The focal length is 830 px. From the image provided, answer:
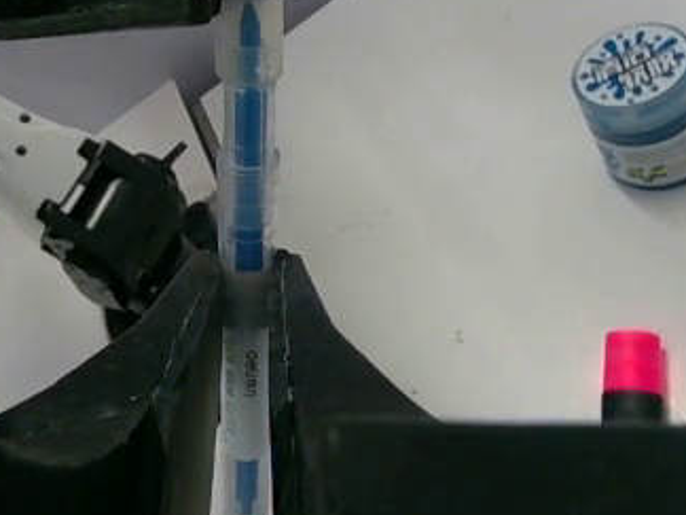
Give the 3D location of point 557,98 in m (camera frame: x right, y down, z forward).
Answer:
(0.142, -0.106, 0.553)

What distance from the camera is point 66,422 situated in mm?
75

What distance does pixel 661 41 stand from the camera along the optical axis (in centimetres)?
44.4

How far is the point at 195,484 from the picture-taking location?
11.6 cm

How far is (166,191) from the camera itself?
0.509 metres

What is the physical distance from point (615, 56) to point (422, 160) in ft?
0.537

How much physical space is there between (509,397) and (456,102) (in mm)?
233

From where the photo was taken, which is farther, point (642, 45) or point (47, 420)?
point (642, 45)

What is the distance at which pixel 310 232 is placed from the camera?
59.7 cm

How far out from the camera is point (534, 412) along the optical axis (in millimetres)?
443

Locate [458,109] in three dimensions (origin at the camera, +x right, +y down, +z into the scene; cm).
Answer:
(8.2, -10.6, 59.4)

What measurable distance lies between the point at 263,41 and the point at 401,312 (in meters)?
0.414

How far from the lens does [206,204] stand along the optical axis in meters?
0.662

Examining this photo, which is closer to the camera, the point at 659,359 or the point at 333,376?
the point at 333,376

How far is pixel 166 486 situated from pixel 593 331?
15.55 inches

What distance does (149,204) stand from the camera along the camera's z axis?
1.644 feet

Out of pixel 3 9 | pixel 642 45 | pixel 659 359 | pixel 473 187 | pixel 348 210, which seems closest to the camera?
pixel 3 9

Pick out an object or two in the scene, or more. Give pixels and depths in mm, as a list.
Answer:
- pale pen [244,92]: 117 mm
